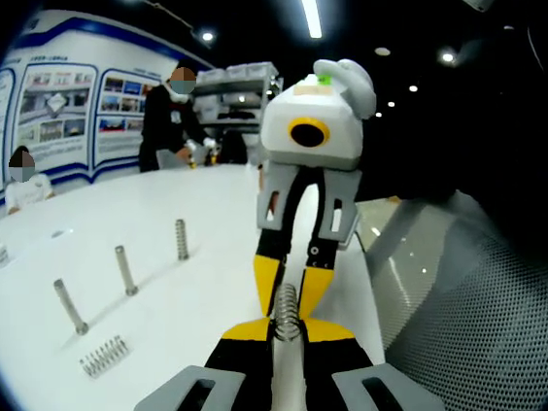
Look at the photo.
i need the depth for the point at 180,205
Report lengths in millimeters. Measured from the camera, the point at 180,205 is 512 millimeters away.
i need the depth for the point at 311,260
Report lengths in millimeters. Measured from the camera, the point at 311,260 is 143 millimeters away.
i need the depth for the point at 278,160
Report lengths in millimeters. Measured from the camera, the point at 278,160 is 168 millimeters away.
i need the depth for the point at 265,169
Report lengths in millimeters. Measured from the camera, the point at 265,169 is 178 millimeters away.
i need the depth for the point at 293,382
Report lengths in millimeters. Measured from the camera, the point at 293,382 is 112 millimeters away.
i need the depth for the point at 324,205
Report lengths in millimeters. Measured from the camera, the point at 324,205 is 157 millimeters away.
